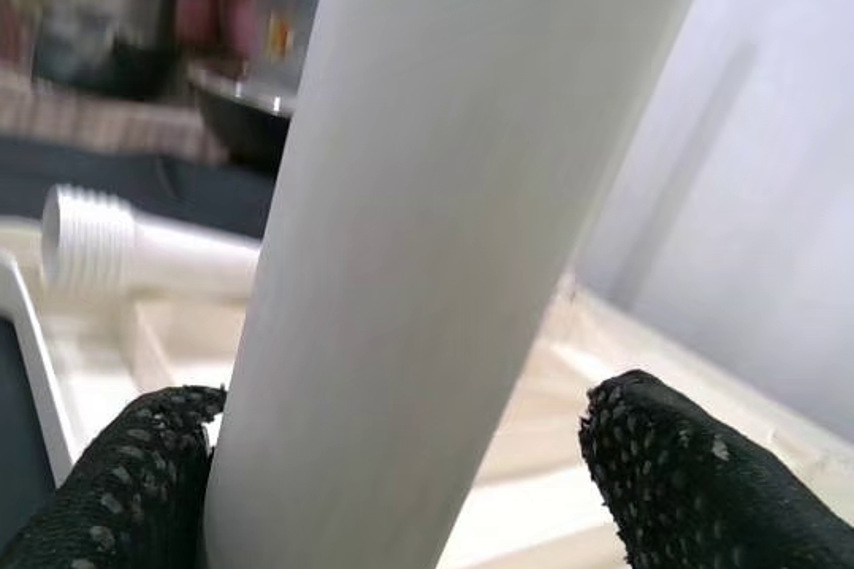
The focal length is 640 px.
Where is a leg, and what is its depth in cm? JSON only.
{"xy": [442, 230], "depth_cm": 6.2}
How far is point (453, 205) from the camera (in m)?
0.062
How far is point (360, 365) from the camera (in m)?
0.067
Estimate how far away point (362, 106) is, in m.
0.062
